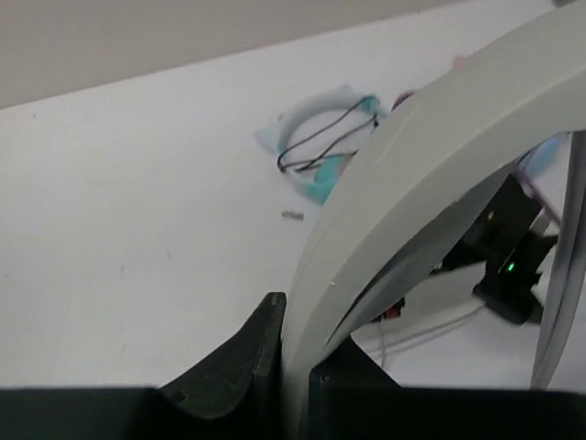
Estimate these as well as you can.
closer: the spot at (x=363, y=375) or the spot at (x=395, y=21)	the spot at (x=363, y=375)
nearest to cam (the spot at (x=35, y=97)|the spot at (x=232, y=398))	the spot at (x=232, y=398)
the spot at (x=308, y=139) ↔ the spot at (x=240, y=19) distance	213 mm
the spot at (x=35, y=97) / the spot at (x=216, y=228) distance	366 mm
